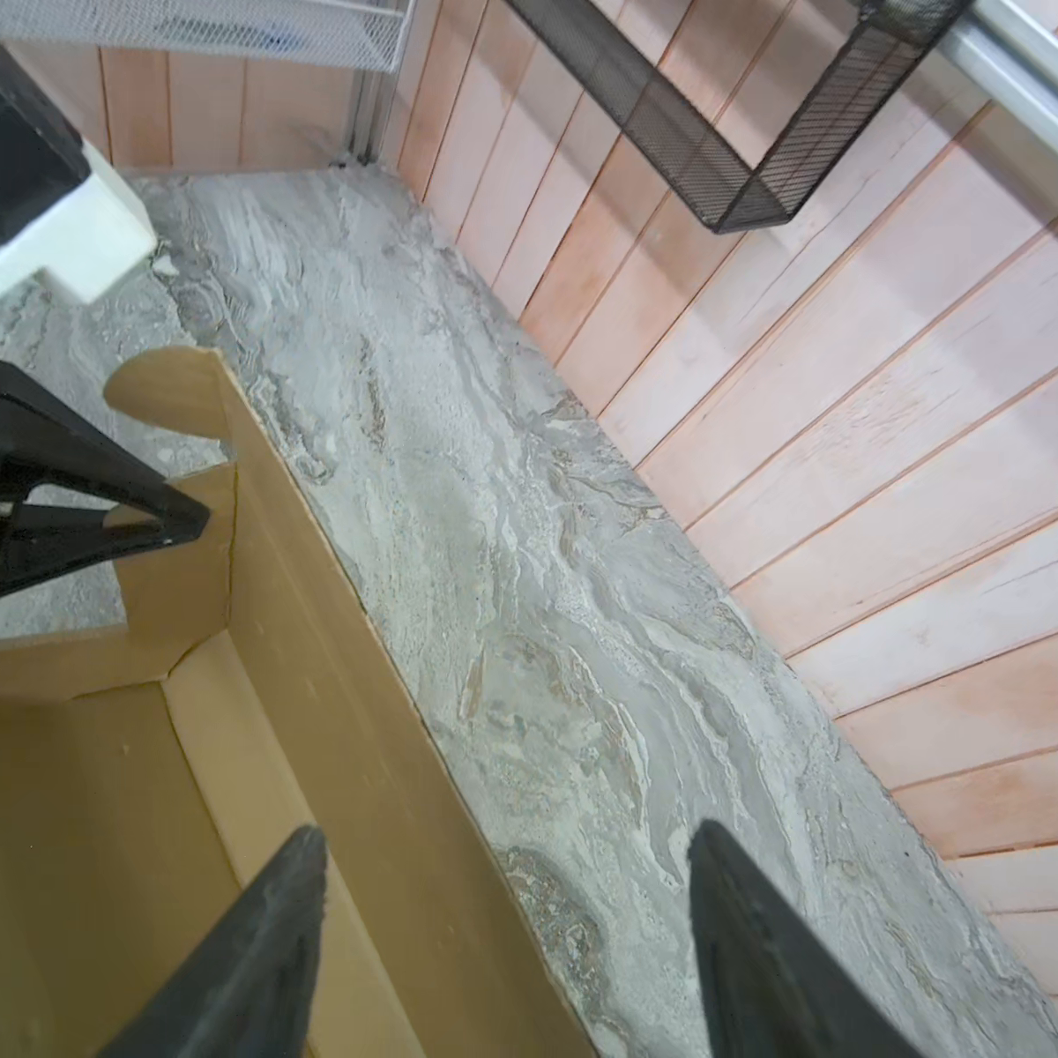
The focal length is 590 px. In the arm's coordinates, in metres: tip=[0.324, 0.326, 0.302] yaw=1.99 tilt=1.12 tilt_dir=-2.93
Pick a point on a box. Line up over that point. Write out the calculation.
Box: pixel (15, 813)
Where the gripper would land: (284, 930)
Gap right in the picture ≈ -0.122 m
Gap up in the picture ≈ 0.036 m
Picture right, in the arm's axes = (cos(yaw), sin(yaw)) = (cos(1.99), sin(1.99)) = (-0.407, 0.913)
Picture up, in the arm's axes = (-sin(yaw), cos(yaw)) = (-0.913, -0.407)
Move = gap right · picture right + gap up · picture up = -0.122 · (-0.407, 0.913) + 0.036 · (-0.913, -0.407) = (0.017, -0.126) m
New position = tip + move = (0.324, 0.326) + (0.017, -0.126) = (0.341, 0.200) m
Length of the move = √(0.017² + (-0.126)²) = 0.127 m
Lined up to begin with (within 0.02 m)? 0.127 ≥ 0.02, so no
